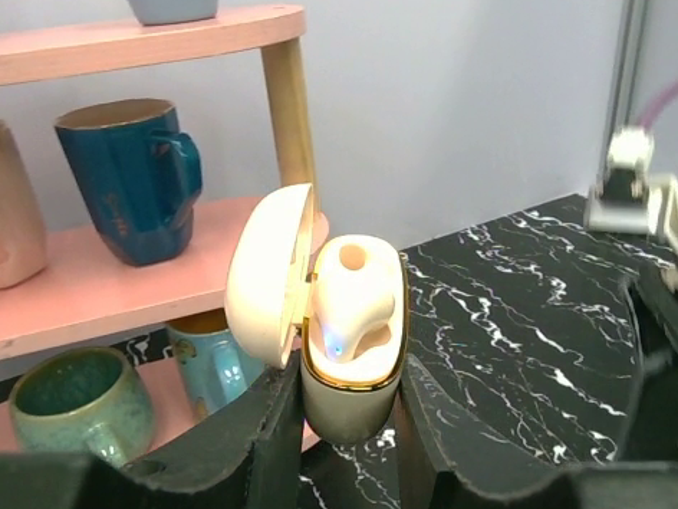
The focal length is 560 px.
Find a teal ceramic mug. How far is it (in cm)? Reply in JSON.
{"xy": [84, 378], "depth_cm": 50.4}
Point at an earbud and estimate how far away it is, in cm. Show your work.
Location: (355, 299)
Opposite edges: (319, 320), (394, 300)
Size in pixels = sqrt((394 - 319)^2 + (320 - 300)^2) = 78 px
Actual size: about 1.7 cm
Distance = focal length * actual size / size in pixels = 560 * 1.7 / 78 = 12.2 cm
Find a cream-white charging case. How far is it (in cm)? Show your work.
Location: (348, 397)
Opposite edges: (249, 218), (395, 388)
Size in pixels = sqrt((395 - 249)^2 + (388 - 218)^2) = 224 px
Actual size: about 4.9 cm
Distance = focal length * actual size / size in pixels = 560 * 4.9 / 224 = 12.2 cm
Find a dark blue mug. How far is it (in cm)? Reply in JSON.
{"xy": [138, 173], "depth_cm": 38.6}
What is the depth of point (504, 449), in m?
0.083
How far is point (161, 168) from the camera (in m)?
0.390
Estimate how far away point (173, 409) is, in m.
0.537
